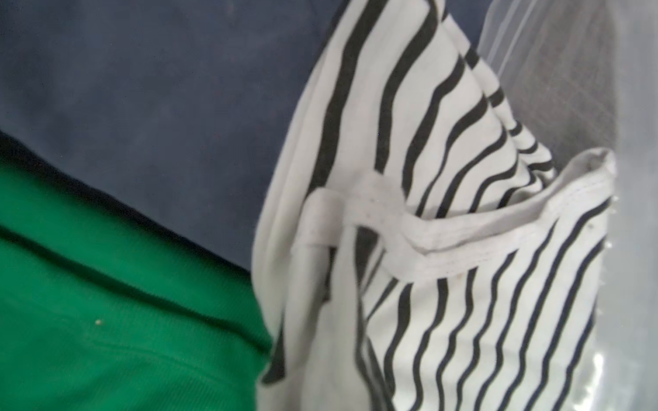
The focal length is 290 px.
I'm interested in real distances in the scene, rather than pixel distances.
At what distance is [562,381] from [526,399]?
0.023 metres

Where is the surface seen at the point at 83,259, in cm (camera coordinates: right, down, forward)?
(-8.4, 1.7, 10.1)

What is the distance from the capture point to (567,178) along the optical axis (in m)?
0.141

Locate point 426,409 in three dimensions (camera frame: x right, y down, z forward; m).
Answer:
(0.048, 0.093, 0.148)

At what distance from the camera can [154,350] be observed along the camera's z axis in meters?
0.112

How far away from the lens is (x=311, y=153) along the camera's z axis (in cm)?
9.2

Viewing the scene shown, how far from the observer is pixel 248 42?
0.331ft

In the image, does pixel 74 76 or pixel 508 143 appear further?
pixel 508 143

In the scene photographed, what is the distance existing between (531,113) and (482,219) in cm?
5.7

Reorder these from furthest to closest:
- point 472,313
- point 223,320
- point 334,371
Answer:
point 472,313
point 223,320
point 334,371

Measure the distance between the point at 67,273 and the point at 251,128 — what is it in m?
0.078

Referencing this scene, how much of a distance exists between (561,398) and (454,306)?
0.095m

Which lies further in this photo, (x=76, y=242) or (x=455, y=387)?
(x=455, y=387)

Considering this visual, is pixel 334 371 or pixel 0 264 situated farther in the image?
pixel 0 264

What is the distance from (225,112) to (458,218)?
104mm

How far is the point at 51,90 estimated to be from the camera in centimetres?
9.0

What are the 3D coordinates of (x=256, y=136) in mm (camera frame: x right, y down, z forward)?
(-27, -24, 109)

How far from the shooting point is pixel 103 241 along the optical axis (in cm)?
10.1

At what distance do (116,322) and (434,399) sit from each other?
0.144m

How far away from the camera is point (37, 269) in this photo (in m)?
0.097

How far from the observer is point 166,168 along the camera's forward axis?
0.103 m

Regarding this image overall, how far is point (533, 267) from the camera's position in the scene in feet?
0.487

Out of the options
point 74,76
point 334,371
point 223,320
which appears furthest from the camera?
point 223,320
